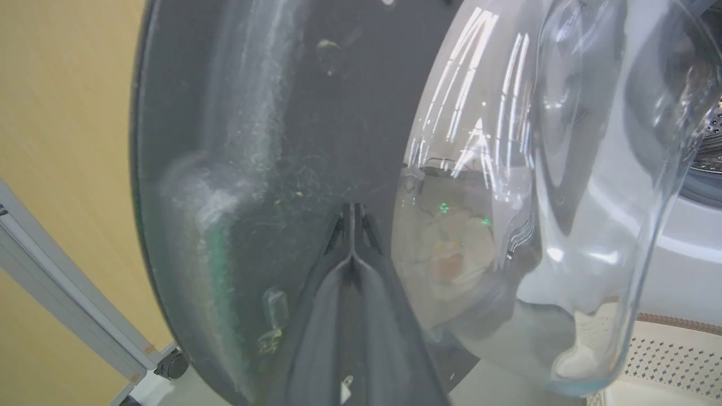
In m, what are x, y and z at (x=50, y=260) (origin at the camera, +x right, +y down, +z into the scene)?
(-0.328, 0.068, 0.275)

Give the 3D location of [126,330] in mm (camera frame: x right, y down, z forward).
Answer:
(-302, 176, 346)

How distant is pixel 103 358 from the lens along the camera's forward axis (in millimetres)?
337

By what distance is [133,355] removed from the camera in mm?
360

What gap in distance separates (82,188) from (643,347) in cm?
80.4

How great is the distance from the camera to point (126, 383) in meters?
0.37

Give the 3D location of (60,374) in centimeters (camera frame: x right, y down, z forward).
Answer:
(-36.2, 21.7, 30.7)

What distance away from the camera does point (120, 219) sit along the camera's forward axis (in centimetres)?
30.7

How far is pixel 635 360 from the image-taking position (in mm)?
426

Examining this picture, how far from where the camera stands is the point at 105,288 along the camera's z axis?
12.46 inches

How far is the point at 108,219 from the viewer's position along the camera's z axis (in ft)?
0.98

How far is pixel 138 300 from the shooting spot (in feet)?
1.13

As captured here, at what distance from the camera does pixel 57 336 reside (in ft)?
0.97
